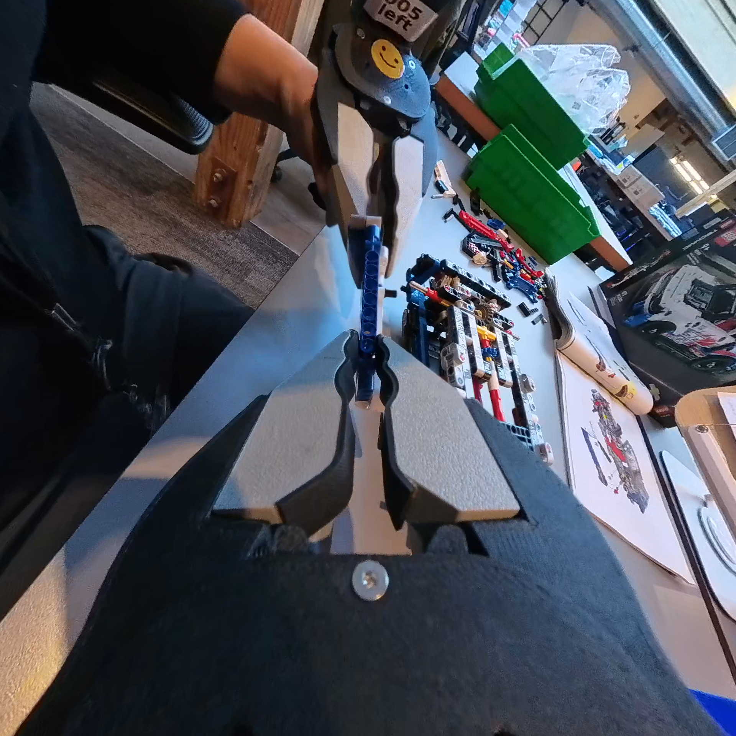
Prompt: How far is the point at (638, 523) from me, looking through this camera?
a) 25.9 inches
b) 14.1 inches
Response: b) 14.1 inches

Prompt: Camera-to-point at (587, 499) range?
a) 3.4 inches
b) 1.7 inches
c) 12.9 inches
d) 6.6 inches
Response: c) 12.9 inches

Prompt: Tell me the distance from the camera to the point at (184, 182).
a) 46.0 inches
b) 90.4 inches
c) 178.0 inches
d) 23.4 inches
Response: a) 46.0 inches

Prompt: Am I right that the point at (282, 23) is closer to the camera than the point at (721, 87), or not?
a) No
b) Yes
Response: b) Yes

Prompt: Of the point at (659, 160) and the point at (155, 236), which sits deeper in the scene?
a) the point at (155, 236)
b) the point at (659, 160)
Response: b) the point at (659, 160)

